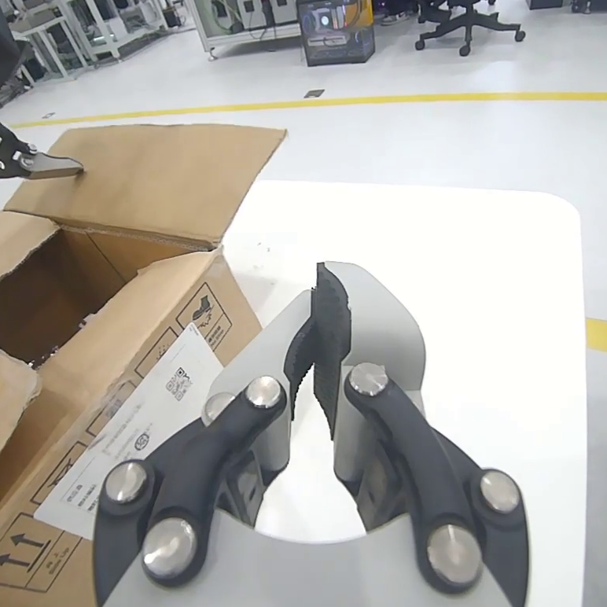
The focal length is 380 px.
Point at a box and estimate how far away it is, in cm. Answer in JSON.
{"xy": [336, 23], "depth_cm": 253.0}
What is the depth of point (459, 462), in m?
0.075
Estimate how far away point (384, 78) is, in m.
2.357
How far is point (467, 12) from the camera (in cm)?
238.6
